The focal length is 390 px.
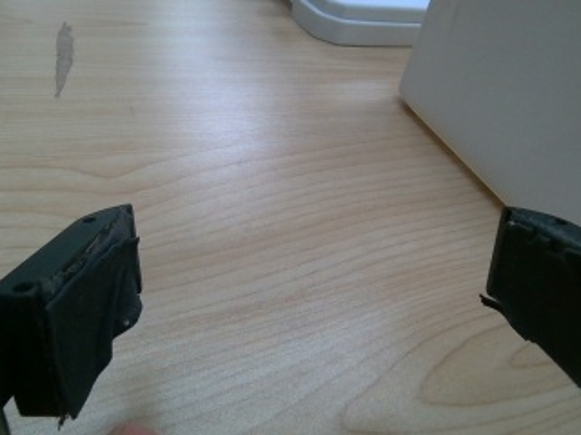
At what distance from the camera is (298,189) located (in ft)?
0.612

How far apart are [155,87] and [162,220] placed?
0.106 meters

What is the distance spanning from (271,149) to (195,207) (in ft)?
0.193

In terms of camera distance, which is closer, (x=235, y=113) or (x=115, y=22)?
(x=235, y=113)

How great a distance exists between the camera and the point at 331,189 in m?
0.192

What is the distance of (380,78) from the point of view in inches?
11.57

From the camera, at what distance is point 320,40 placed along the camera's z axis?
0.325 meters

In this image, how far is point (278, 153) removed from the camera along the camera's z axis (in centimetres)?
20.3

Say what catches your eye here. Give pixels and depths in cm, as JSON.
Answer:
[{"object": "bin wall", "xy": [543, 100], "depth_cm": 17.7}]

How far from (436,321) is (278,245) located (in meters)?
0.066

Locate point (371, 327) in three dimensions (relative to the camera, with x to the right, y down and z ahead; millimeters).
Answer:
(29, 39, 142)

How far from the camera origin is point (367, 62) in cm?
31.1

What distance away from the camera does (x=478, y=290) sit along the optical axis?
16.5cm

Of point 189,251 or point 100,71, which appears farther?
point 100,71

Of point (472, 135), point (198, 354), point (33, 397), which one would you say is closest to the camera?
point (33, 397)

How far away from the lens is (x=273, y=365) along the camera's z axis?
0.409 feet

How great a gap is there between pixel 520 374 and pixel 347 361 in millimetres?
63

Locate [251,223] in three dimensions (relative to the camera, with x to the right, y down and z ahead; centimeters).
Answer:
(-1.7, 0.3, 16.5)
